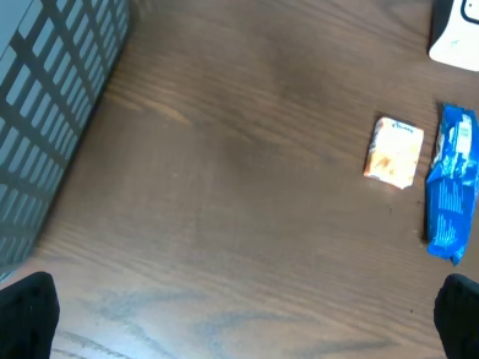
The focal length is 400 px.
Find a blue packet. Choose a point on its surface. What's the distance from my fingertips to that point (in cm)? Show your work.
Where the fingertips would meet: pixel (239, 295), depth ~ 9.5 cm
Blue packet: pixel (455, 174), depth ~ 47.1 cm
Forward = object depth - fingertip depth = 47.1 - 9.5 = 37.6 cm
Right of the fingertips ~ 25.3 cm
Down from the fingertips ~ -1.0 cm
Distance = sqrt(forward**2 + right**2 + down**2) = sqrt(37.6**2 + 25.3**2 + (-1.0)**2) = 45.3 cm
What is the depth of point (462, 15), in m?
0.483
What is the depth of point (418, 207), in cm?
48.3
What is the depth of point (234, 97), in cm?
49.6
